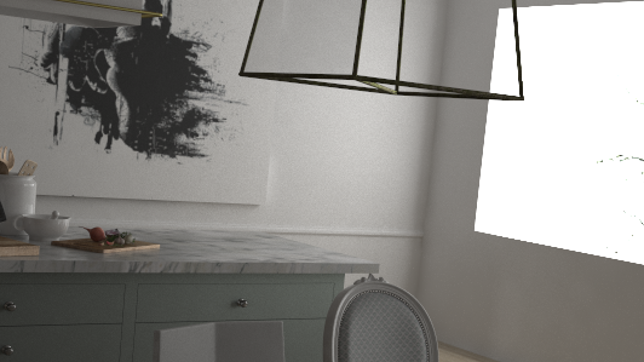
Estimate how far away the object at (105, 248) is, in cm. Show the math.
Edge pixels: (51, 244), (159, 248)
True span ≈ 37.2 cm
Span in pixels = √((159 − 51)² + (248 − 244)²) = 108 px
Focal length ≈ 1070 px
Depth = focal length × true span ÷ span in pixels = 1070 × 37.2 ÷ 108 = 368.6 cm
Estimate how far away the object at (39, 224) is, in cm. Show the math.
Edge pixels: (14, 228), (70, 222)
True span ≈ 19.2 cm
Span in pixels = √((70 − 14)² + (228 − 222)²) = 56 px
Depth = focal length × true span ÷ span in pixels = 1070 × 19.2 ÷ 56 = 366.9 cm
